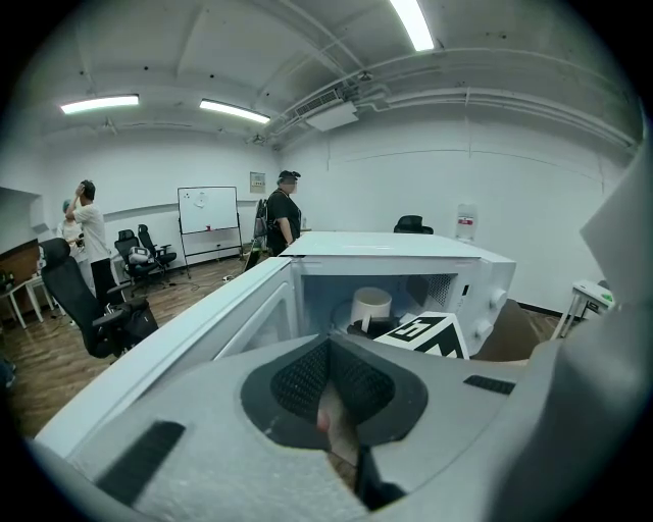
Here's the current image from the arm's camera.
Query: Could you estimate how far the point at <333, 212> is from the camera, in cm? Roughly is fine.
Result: 320 cm
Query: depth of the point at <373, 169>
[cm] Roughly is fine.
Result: 246 cm
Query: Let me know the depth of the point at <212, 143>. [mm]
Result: 2532 mm
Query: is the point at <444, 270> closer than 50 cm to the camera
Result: yes
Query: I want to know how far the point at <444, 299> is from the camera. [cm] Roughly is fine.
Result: 26 cm
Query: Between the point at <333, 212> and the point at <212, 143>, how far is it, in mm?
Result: 3253 mm
